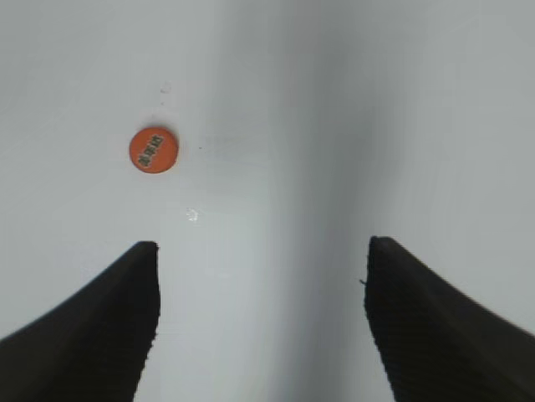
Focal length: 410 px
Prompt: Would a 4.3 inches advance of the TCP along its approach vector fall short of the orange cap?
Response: Yes.

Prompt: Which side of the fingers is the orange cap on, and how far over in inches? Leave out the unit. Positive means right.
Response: -2.5

